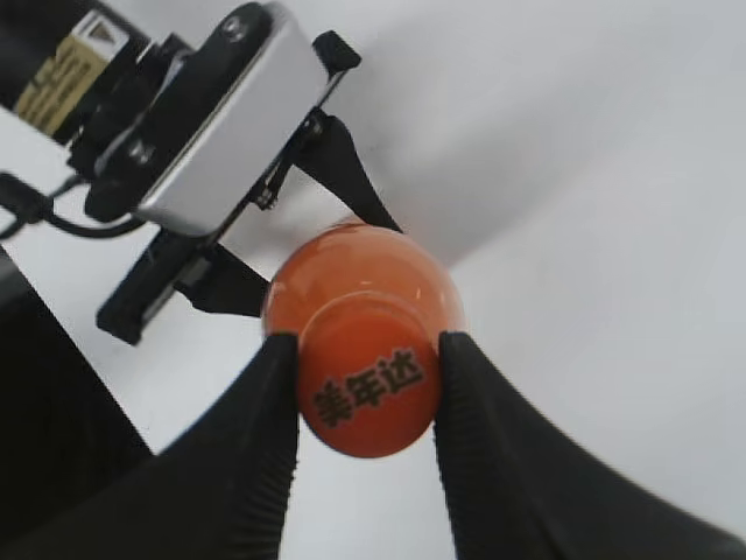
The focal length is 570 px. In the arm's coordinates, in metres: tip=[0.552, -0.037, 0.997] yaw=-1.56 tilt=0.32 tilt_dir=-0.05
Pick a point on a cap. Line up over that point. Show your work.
Cap: pixel (370, 391)
Spot straight below the gripper: (370, 378)
Error right in the picture ~ -0.001 m
Error up in the picture ~ 0.001 m
Picture right, in the arm's axes = (cos(yaw), sin(yaw)) = (cos(-1.56), sin(-1.56)) = (0.011, -1.000)
Picture up, in the arm's axes = (-sin(yaw), cos(yaw)) = (1.000, 0.011)
Move = error right * picture right + error up * picture up = -0.001 * (0.011, -1.000) + 0.001 * (1.000, 0.011) = (0.001, 0.001) m
Target = tip + move = (0.552, -0.037) + (0.001, 0.001) = (0.553, -0.036) m
Length of the move = sqrt(0.001**2 + 0.001**2) = 0.001 m
Lined up already (within 0.02 m)? 0.001 < 0.02, so yes
